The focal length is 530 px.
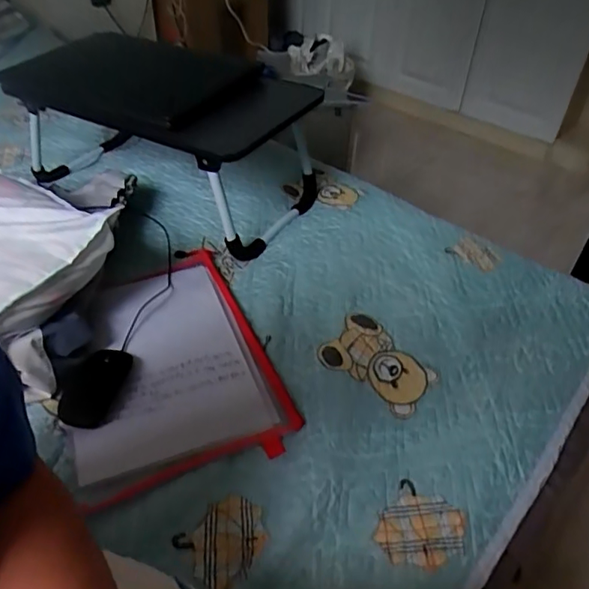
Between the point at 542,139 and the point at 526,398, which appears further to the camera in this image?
the point at 542,139

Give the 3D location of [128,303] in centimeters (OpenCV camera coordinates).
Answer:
(-23.0, 1.3, 72.8)

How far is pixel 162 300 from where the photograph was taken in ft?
2.41

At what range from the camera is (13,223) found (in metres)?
0.63

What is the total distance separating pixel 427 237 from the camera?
86.6cm

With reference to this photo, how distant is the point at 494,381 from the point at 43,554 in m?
0.53

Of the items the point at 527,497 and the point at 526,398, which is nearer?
the point at 527,497

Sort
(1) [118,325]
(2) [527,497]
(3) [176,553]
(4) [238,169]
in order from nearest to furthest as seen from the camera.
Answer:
1. (3) [176,553]
2. (2) [527,497]
3. (1) [118,325]
4. (4) [238,169]

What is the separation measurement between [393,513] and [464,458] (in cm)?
10.4

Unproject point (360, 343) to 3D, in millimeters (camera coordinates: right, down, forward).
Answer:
(86, 63, 684)

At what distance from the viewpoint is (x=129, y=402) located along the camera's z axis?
61.9 centimetres

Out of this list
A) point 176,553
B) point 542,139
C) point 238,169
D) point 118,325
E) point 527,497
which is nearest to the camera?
point 176,553

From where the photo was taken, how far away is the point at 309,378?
0.65m

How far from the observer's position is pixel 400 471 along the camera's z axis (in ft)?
1.85

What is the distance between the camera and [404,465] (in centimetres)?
57.2

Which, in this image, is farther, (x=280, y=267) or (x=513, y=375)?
(x=280, y=267)

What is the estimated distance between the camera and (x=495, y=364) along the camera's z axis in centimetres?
67.7

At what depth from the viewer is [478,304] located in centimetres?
75.0

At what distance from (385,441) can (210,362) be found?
0.23 meters

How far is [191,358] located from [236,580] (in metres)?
0.26

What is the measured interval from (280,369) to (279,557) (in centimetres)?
23.1

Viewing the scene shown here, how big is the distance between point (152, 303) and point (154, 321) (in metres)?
0.04

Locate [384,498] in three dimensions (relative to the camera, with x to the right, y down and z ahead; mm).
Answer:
(93, 210, 544)
